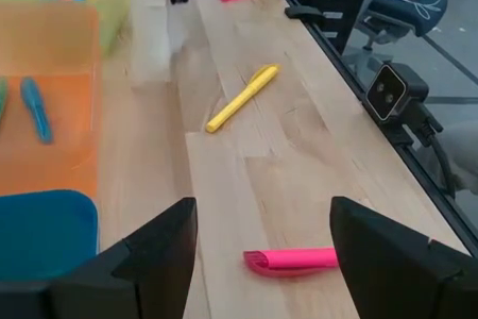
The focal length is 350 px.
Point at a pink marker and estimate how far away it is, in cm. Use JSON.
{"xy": [291, 262], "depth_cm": 21.9}
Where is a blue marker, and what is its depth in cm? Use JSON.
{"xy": [36, 111], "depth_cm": 28.6}
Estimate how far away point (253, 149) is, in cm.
30.1
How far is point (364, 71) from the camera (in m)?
1.893
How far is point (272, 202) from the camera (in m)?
0.262
